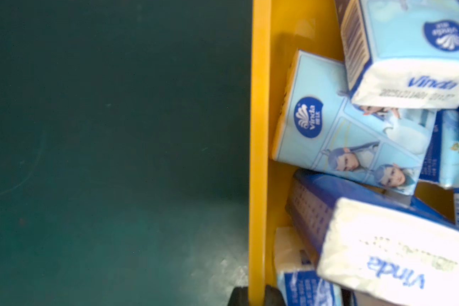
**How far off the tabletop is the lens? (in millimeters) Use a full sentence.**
The camera is 145 mm above the tabletop.

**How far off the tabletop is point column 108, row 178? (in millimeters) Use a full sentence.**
Measured up from the tabletop, point column 108, row 178 is at 0 mm.

